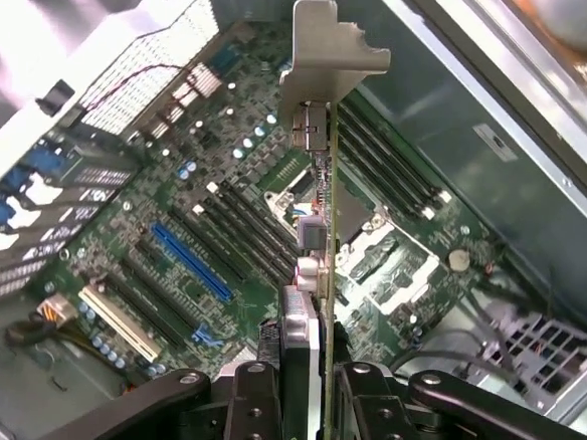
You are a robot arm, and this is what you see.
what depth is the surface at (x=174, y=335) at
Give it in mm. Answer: 347 mm
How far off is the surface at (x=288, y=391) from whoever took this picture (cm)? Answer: 12.1 cm
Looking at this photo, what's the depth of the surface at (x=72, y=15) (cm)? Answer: 34.2 cm
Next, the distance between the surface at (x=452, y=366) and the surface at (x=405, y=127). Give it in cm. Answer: 21.7 cm
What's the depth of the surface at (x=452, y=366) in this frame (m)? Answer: 0.359 m
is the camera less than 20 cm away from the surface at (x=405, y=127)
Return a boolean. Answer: False
